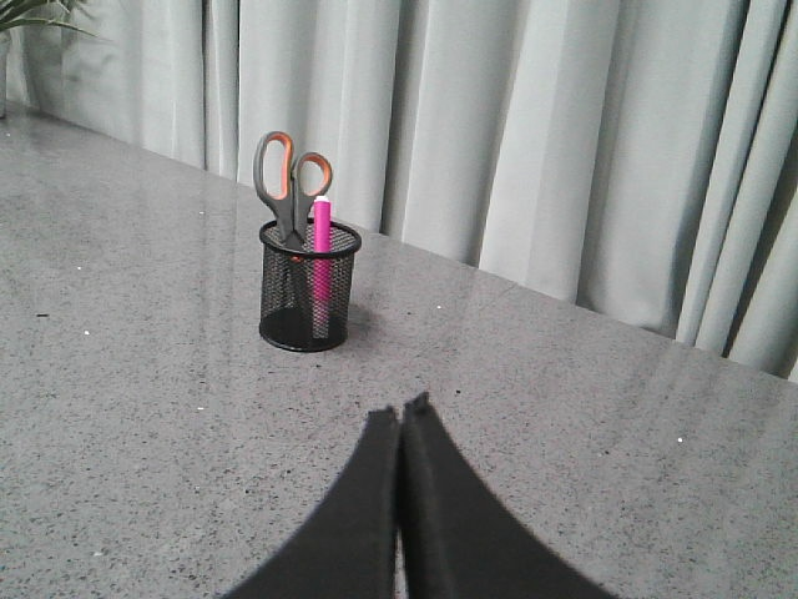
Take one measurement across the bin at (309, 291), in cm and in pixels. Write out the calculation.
Physical size ≈ 12.3 cm
Opposite edges: (310, 221), (310, 351)
Size in pixels = 351 - 221 = 130 px
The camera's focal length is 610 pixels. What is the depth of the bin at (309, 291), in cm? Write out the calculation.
Distance from the camera = focal length * physical size / size in pixels = 610 * 12.3 / 130 = 57.7 cm
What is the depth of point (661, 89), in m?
0.63
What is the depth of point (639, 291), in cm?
70.6
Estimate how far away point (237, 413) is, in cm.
45.2
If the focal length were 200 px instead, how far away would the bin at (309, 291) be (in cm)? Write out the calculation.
Distance from the camera = focal length * physical size / size in pixels = 200 * 12.3 / 130 = 18.9 cm
